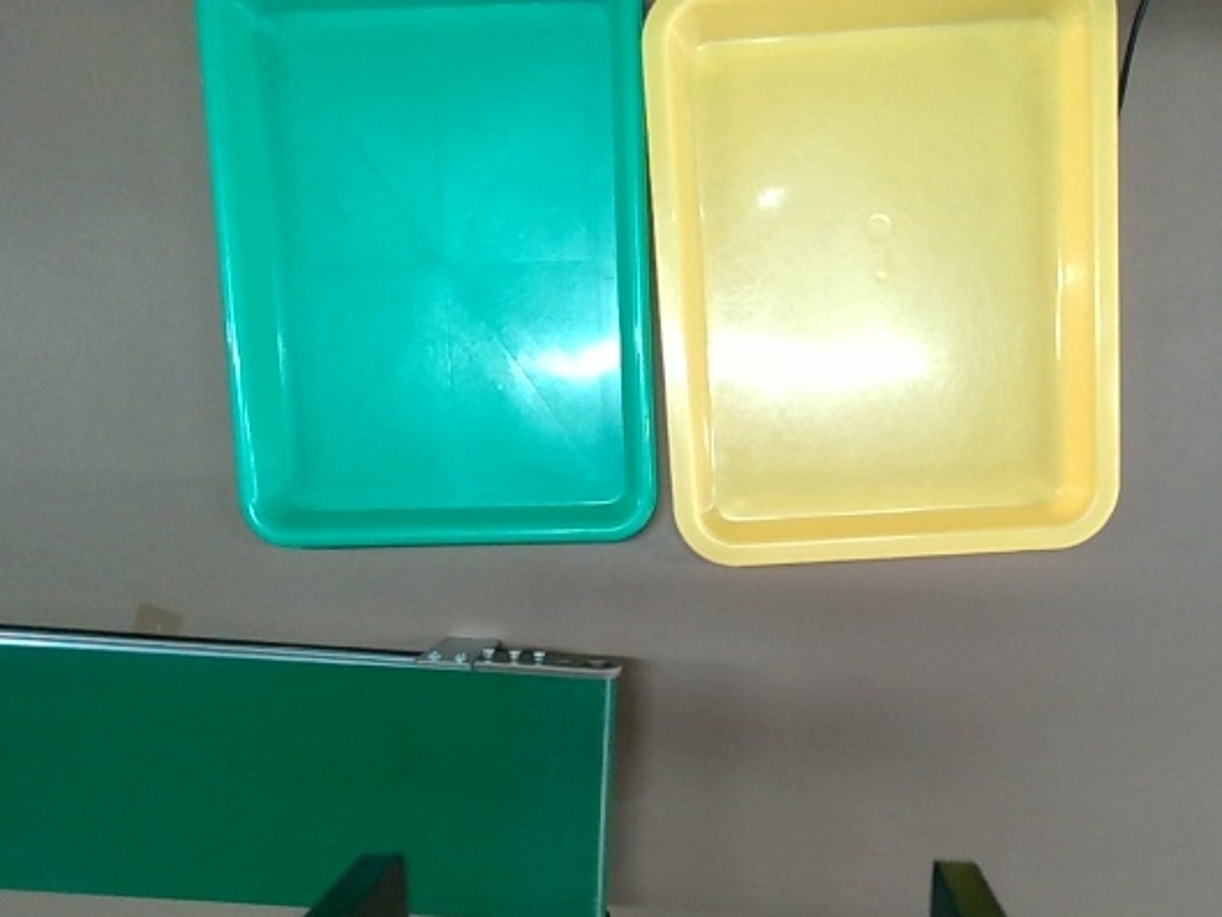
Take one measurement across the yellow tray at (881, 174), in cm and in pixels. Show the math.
Actual size ≈ 26.4 cm
Edge pixels: (659, 283), (1117, 277)
Size in the image = √((1117 − 659)² + (283 − 277)²) = 458 px
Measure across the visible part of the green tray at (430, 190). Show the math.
Actual size ≈ 25.1 cm
Edge pixels: (221, 275), (646, 263)
Size in the image = √((646 − 221)² + (275 − 263)²) = 425 px
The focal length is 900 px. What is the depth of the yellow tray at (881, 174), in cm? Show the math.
Depth = focal length × actual size ÷ size in the image = 900 × 26.4 ÷ 458 = 51.9 cm
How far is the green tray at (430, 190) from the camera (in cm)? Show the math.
Depth = focal length × actual size ÷ size in the image = 900 × 25.1 ÷ 425 = 53.2 cm
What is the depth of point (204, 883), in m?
0.516
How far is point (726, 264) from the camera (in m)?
0.540
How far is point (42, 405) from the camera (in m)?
0.555
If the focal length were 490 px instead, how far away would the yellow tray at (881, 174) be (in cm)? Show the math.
Depth = focal length × actual size ÷ size in the image = 490 × 26.4 ÷ 458 = 28.2 cm
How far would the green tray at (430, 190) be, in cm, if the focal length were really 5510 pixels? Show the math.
Depth = focal length × actual size ÷ size in the image = 5510 × 25.1 ÷ 425 = 325.4 cm
